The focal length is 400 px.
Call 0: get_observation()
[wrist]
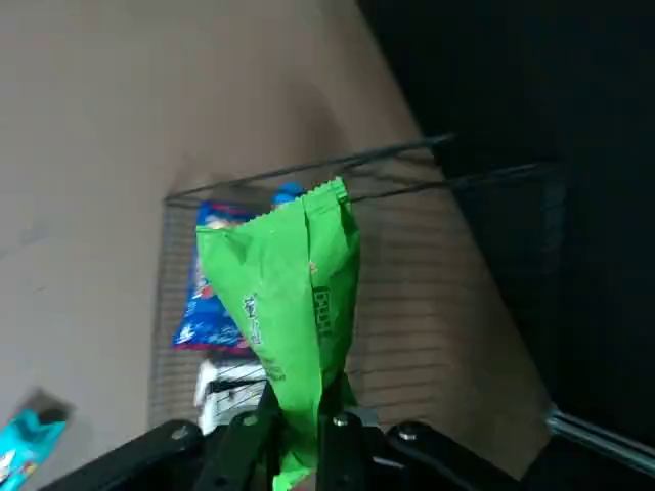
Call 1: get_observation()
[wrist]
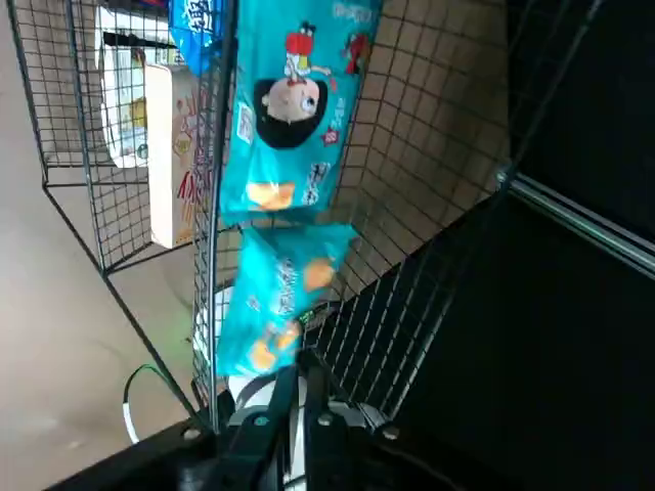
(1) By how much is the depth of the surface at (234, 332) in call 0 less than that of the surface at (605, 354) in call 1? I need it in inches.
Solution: 4.5 in
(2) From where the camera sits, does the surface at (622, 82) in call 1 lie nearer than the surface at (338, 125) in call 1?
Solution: No
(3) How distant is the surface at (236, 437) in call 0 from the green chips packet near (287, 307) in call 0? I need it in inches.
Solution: 1.4 in
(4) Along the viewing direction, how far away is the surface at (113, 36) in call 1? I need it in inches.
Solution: 15.0 in
